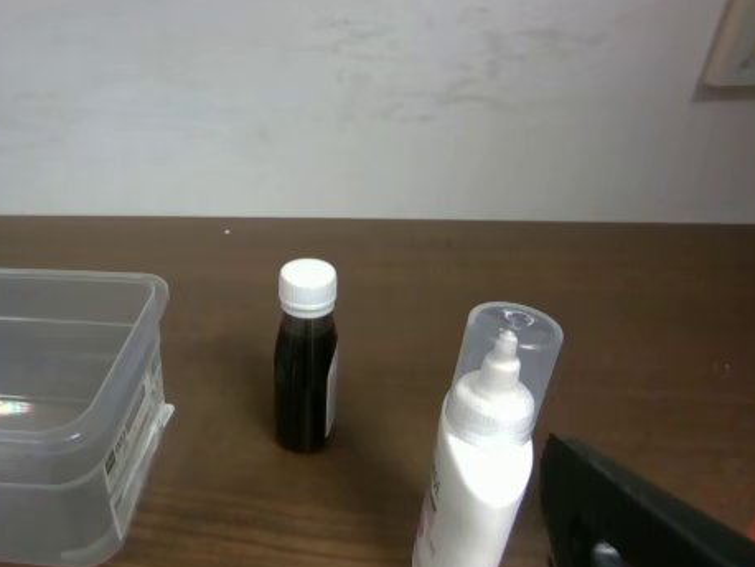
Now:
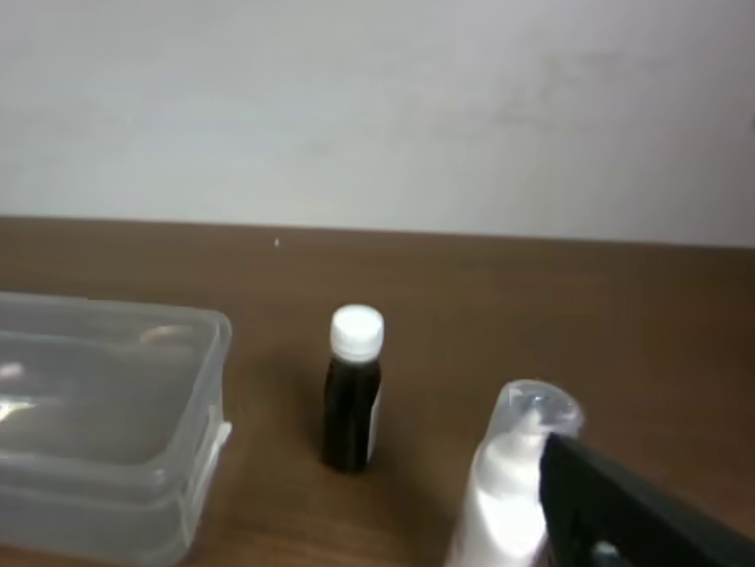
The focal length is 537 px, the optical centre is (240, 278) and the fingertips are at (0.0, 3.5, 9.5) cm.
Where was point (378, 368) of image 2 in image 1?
[333, 327]
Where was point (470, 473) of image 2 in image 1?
[440, 421]
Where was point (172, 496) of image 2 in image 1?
[95, 473]
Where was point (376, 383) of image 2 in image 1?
[331, 346]
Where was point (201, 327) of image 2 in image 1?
[134, 289]
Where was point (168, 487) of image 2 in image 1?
[90, 460]
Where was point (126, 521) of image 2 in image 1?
[40, 507]
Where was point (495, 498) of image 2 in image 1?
[469, 443]
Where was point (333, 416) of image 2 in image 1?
[285, 388]
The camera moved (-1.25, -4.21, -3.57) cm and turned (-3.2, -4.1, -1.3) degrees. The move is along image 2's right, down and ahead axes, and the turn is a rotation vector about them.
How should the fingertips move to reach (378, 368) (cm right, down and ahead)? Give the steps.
Match in image 1: (333, 327)
Lens distortion: small
Without the rotation = (333, 327) rotated by (3.2, 4.1, 1.3) degrees = (372, 300)
Shift in y = 300 - 368 = -68 px
Pixels from centre = 300 - 278 = 22 px
Depth = (focal length * move down - pixels from centre * move ahead) / shift = (537 * (-4.21) - 22 * (-3.57)) / (-68) = (-2260.77 - (-78.54)) / (-68) = -2182.23 / (-68) = 32.1 cm
Right of the camera = (x - centre x) * depth / focal length = (378 - 240) * 32.1 / 537 = 8.2 cm
Down from the camera = (y - centre y) * depth / focal length = (368 - 278) * 32.1 / 537 = 5.4 cm
Offset = (right, down, depth) - fingertips = (8.2, 5.4, 32.1) - (0.0, 3.5, 9.5) = (8.2, 1.9, 22.6) cm
Is that point where the fingertips would close? no
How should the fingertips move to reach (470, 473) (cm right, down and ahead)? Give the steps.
Match in image 1: (440, 421)
Lens distortion: small
Without the rotation = (440, 421) rotated by (3.2, 4.1, 1.3) degrees = (479, 398)
Shift in y = 398 - 473 = -75 px
Pixels from centre = 398 - 278 = 120 px
Depth = (focal length * move down - pixels from centre * move ahead) / shift = (537 * (-4.21) - 120 * (-3.57)) / (-75) = (-2260.77 - (-428.4)) / (-75) = -1832.37 / (-75) = 24.4 cm
Right of the camera = (x - centre x) * depth / focal length = (470 - 240) * 24.4 / 537 = 10.5 cm
Down from the camera = (y - centre y) * depth / focal length = (473 - 278) * 24.4 / 537 = 8.9 cm
Offset = (right, down, depth) - fingertips = (10.5, 8.9, 24.4) - (0.0, 3.5, 9.5) = (10.5, 5.4, 14.9) cm
Is that point where the fingertips would close? no
